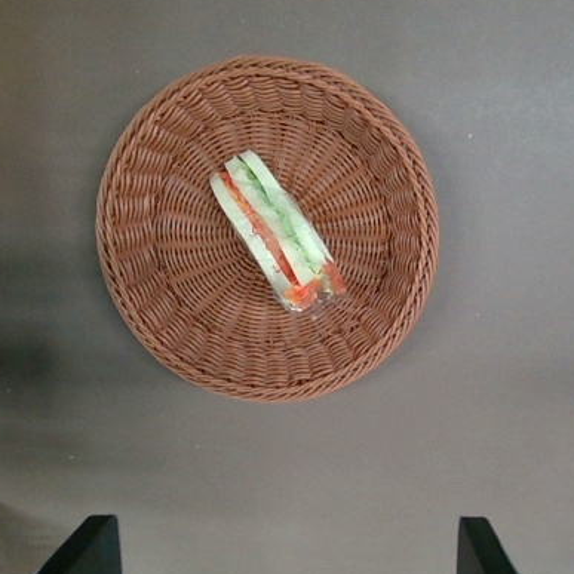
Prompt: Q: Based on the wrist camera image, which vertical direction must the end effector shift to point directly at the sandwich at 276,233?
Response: Up.

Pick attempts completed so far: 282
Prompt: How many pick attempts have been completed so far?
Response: So far, 282 pick attempts have been completed.

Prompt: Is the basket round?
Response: Yes, the basket is round.

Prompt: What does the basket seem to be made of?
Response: It seems to be made of woven wicker or a wicker-like material.

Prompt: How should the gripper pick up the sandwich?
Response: Grip it gently across its narrow sides so that the bread and filling don't get squashed.

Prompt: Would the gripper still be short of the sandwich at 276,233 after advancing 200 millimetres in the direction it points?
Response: Yes.

